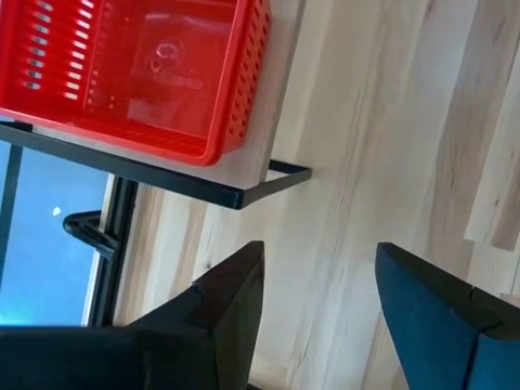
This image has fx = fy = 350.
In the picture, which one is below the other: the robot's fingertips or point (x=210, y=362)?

Point (x=210, y=362)

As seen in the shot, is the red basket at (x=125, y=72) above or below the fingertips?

Above

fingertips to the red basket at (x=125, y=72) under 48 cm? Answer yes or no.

Yes

